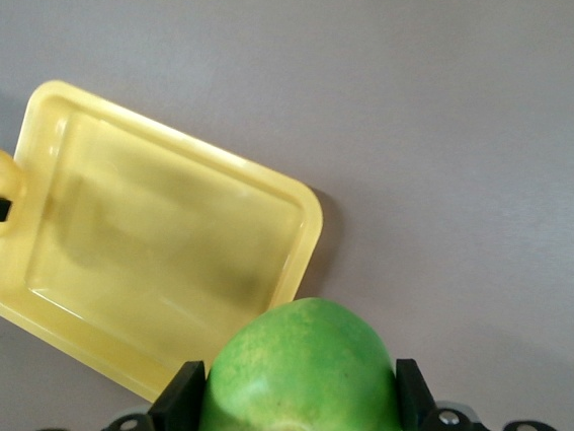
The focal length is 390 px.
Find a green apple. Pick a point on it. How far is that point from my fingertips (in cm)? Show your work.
Where the fingertips would meet: pixel (300, 372), depth ≈ 16.4 cm
Green apple: pixel (300, 392), depth ≈ 12.4 cm
Ahead = object depth - fingertip depth = 12.4 - 16.4 = -4.0 cm
Right of the fingertips ≈ 0.2 cm
Down from the fingertips ≈ -0.8 cm
Total distance = √(ahead² + right² + down²) = √((-4.0)² + 0.2² + (-0.8)²) = 4.1 cm
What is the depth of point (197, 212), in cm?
38.7
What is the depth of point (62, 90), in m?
0.38
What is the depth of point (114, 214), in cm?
40.9
